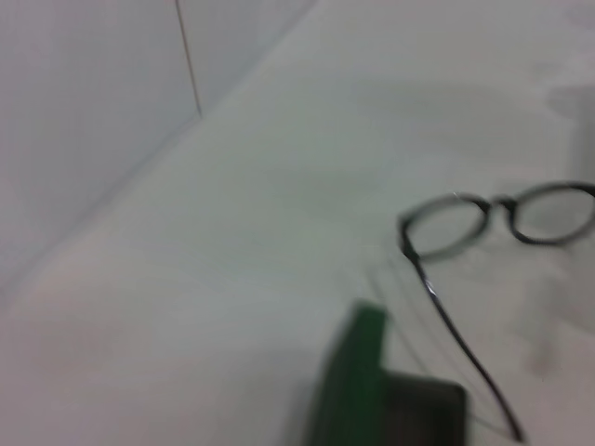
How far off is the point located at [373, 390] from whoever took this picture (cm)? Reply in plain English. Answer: Its depth is about 23.3 centimetres.
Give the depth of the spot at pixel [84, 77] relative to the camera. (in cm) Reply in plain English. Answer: 38.9 centimetres from the camera.
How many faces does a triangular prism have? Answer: five
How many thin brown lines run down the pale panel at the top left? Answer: one
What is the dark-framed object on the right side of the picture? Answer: a pair of glasses
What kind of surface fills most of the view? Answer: a smooth, pale surface
